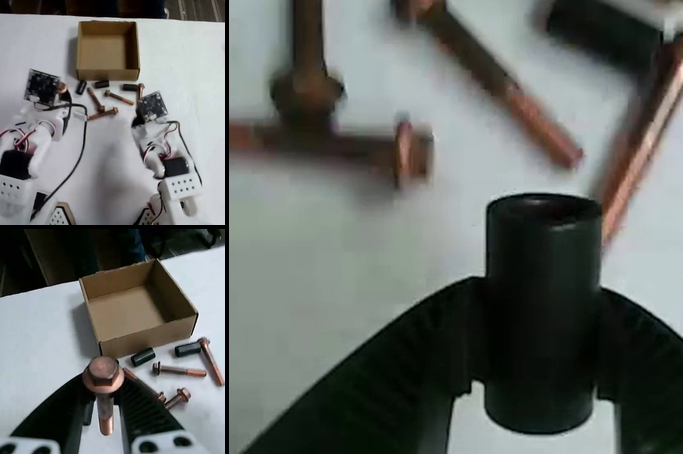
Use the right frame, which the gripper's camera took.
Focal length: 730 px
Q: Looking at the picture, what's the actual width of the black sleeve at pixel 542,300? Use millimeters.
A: 18
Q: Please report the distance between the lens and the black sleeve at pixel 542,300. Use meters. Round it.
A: 0.12
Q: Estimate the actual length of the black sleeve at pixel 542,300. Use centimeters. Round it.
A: 4
